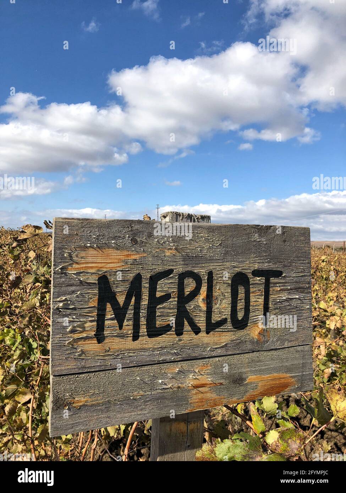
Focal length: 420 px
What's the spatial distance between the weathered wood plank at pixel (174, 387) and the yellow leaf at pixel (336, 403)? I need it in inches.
13 in
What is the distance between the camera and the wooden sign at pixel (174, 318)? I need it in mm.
855 mm
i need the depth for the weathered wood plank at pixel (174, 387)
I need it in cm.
85 cm
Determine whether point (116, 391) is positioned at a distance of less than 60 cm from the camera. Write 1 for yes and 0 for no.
0
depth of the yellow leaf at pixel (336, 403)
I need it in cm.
86 cm
